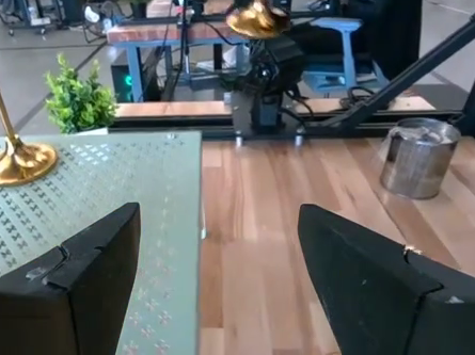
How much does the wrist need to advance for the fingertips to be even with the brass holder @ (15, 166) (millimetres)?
189 mm
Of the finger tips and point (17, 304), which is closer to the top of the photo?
the finger tips
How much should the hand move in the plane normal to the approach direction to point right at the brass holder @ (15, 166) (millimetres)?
165 mm left / 49 mm down
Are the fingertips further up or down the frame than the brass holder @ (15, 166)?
down
